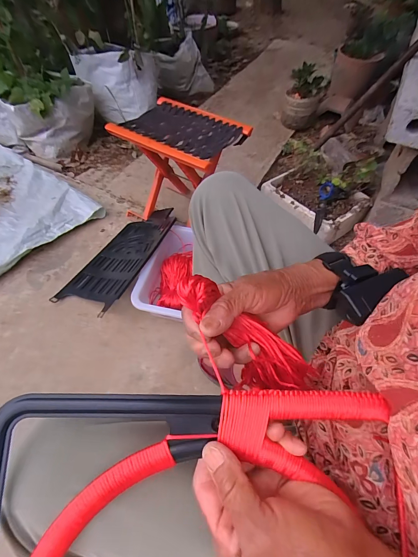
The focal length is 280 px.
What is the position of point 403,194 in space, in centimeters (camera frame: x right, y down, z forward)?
(58.0, -25.0, 83.8)

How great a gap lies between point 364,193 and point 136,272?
0.81 m

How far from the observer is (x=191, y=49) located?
1529mm

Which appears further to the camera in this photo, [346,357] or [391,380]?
[346,357]

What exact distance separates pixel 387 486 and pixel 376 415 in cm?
5.6

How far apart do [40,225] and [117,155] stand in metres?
0.55

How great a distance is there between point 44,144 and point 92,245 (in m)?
0.63

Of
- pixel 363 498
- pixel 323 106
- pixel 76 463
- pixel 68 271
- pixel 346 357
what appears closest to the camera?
pixel 76 463

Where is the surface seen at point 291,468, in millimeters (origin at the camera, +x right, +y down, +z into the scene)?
(63, 146, 216)

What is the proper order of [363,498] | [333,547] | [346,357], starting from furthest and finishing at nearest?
[346,357] > [363,498] > [333,547]

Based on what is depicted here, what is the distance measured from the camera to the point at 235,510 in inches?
6.99

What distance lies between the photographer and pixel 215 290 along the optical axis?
0.862 feet

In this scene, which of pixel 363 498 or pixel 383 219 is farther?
pixel 383 219

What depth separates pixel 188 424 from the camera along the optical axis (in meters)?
0.21

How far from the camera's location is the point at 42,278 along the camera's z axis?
84.7cm

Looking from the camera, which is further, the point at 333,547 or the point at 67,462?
the point at 67,462

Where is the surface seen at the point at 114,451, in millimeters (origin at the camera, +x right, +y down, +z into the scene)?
(-74, 135, 221)

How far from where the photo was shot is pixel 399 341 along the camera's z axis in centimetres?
22.2

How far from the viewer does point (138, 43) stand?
4.304ft

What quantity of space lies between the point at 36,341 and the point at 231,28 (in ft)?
8.72

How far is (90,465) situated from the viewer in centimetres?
21.2

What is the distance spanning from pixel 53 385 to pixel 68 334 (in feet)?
0.43

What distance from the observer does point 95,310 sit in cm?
79.3
